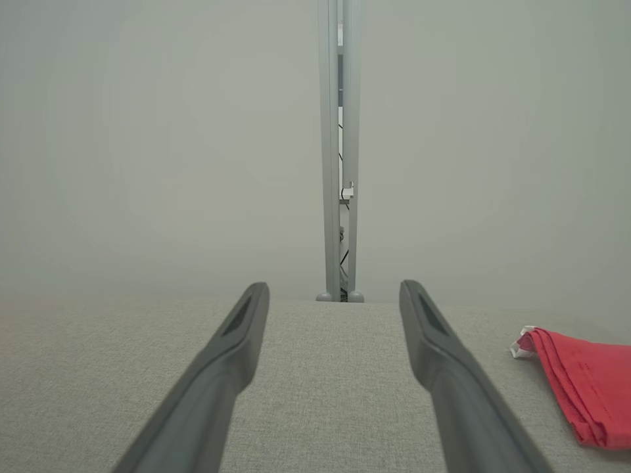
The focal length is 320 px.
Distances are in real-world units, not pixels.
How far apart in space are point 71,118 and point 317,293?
25.59 inches

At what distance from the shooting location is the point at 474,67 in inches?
23.81

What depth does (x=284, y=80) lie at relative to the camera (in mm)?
652

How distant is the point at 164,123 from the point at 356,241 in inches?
18.60

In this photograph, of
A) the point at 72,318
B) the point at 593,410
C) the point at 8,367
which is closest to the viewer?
the point at 593,410

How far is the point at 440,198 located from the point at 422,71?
0.245 m

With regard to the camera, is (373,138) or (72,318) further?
(373,138)

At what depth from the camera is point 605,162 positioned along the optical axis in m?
0.611

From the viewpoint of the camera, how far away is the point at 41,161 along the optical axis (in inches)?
29.52

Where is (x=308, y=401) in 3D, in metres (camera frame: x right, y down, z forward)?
(-0.006, 0.143, 0.271)

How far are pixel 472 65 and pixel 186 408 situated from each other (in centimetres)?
71.7

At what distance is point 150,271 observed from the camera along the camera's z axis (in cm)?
80.2

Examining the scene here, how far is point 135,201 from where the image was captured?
2.476ft

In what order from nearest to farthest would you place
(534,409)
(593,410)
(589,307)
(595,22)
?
(593,410)
(534,409)
(595,22)
(589,307)

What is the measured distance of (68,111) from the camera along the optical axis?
0.712 metres

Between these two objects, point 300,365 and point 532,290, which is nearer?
point 300,365

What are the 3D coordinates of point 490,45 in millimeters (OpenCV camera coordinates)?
(315, -345, 590)

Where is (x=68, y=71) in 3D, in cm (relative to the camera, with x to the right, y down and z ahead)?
(-50.3, -33.4, 68.9)

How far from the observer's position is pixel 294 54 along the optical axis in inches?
25.08

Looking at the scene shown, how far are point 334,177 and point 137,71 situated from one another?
444 millimetres

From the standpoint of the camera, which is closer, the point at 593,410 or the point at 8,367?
the point at 593,410

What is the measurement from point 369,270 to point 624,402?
1.788ft

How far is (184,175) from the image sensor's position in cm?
72.5
